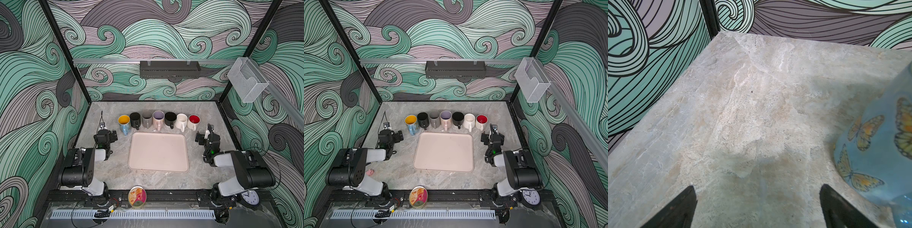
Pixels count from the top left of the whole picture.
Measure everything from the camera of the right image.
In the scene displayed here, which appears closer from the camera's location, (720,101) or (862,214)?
(862,214)

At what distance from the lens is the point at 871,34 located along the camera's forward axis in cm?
33.7

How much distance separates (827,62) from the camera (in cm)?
28.9

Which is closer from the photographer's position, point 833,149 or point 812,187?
point 812,187

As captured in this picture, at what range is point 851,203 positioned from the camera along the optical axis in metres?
0.140

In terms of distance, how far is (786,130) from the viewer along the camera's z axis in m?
0.194

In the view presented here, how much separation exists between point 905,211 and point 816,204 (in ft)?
0.233

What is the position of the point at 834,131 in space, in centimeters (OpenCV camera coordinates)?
(11.0, 2.4, 19.2)

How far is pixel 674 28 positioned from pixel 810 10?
1.102ft

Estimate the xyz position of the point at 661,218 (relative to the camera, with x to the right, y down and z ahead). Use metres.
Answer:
(-0.049, 0.049, 0.062)

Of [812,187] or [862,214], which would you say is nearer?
[862,214]

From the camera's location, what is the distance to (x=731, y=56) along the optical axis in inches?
12.13

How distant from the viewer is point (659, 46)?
266 millimetres

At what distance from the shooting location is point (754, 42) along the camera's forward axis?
343mm

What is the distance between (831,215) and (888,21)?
43.8 cm

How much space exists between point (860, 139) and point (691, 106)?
241 mm

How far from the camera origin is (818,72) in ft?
0.889
